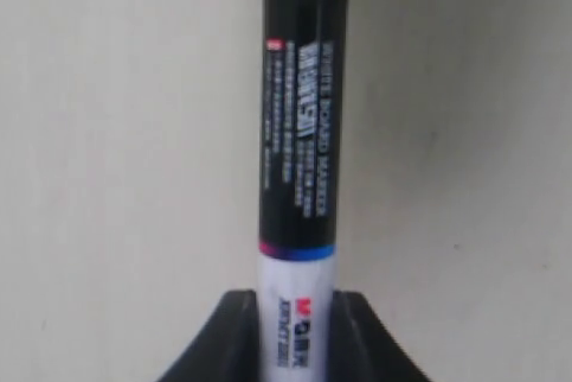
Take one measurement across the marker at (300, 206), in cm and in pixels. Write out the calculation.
Physical size: about 1.3 cm
Endpoints: (260, 205), (336, 207)
Size in pixels = sqrt((336 - 260)^2 + (207 - 205)^2) = 76 px
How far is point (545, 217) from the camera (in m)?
0.14
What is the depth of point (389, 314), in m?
0.16
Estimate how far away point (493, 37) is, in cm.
12.6
